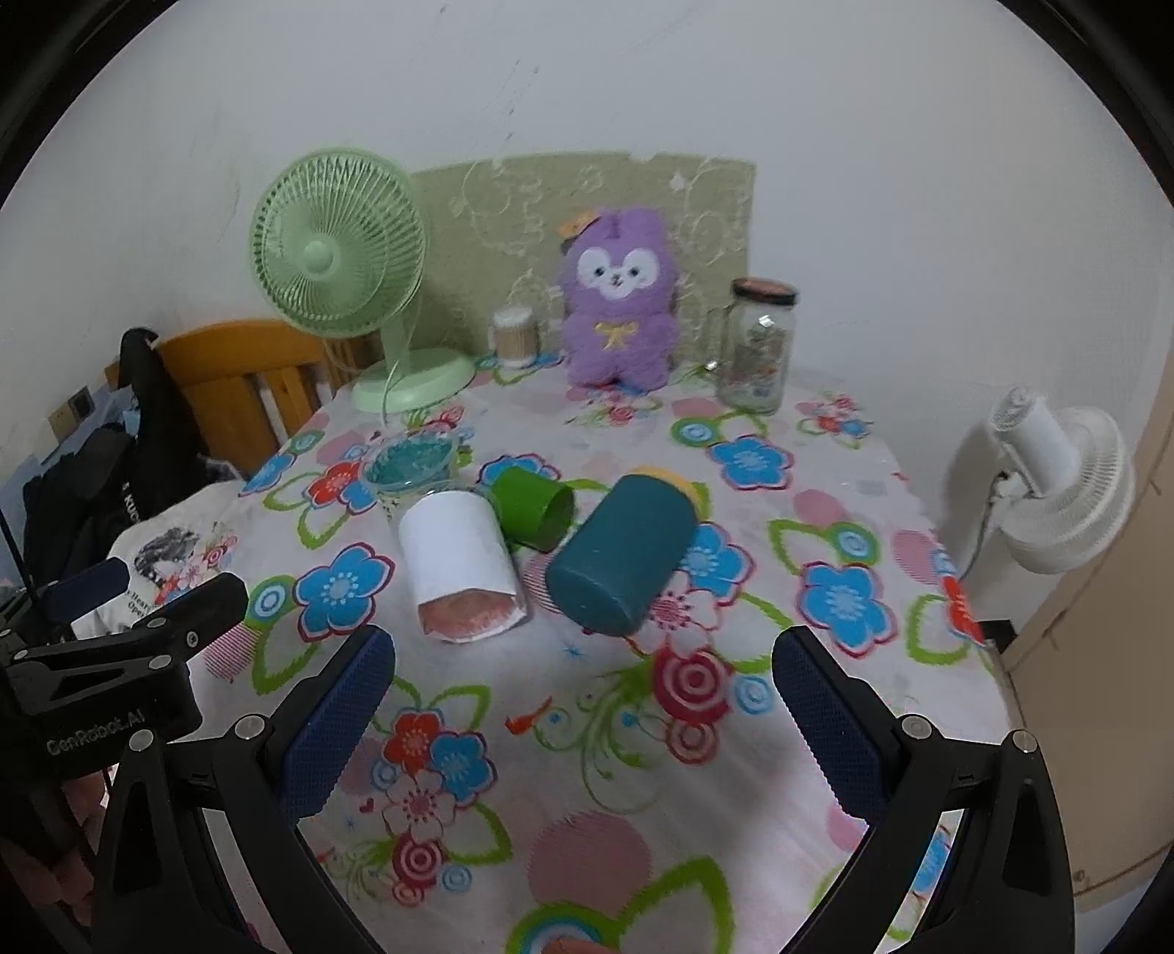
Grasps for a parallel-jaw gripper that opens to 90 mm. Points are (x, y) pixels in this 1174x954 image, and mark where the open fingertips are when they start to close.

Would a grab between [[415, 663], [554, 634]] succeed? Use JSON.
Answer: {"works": false, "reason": "misses"}

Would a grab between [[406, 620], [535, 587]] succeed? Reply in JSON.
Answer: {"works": true}

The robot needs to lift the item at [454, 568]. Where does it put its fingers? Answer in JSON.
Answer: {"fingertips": [[395, 586], [523, 546]]}

